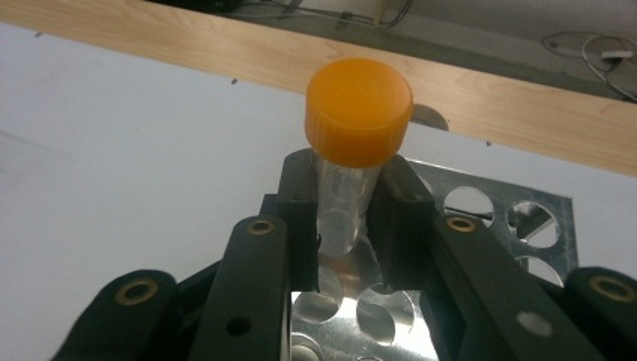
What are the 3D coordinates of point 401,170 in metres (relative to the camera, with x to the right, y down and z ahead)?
(0.023, -0.003, 0.089)

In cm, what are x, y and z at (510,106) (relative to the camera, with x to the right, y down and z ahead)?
(16.6, -6.4, 28.1)

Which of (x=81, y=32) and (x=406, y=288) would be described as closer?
(x=406, y=288)

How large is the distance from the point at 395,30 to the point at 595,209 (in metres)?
1.42

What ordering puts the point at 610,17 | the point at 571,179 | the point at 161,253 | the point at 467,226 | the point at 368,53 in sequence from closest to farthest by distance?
1. the point at 467,226
2. the point at 161,253
3. the point at 571,179
4. the point at 368,53
5. the point at 610,17

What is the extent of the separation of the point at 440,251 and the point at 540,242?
7.4 centimetres

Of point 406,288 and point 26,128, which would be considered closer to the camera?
point 406,288

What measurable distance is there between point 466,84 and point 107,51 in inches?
12.67

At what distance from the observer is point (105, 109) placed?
9.89 inches

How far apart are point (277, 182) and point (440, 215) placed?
0.15m

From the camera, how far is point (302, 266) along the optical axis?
0.255 ft

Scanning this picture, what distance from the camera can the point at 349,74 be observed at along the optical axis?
63mm

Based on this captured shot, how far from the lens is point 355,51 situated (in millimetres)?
319

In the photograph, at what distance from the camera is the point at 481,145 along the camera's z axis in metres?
0.23

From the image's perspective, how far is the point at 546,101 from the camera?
284 mm

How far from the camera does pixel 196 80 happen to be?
0.27m

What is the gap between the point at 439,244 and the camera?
7.0 cm
